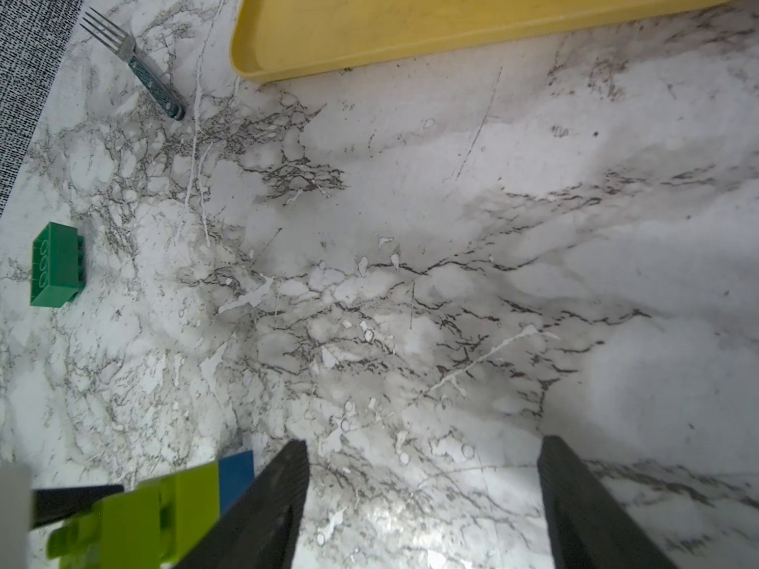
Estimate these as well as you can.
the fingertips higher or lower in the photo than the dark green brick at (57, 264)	lower
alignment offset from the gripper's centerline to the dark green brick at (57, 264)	left 0.32 m; down 0.04 m
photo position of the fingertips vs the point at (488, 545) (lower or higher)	higher
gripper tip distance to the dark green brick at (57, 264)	0.38 m
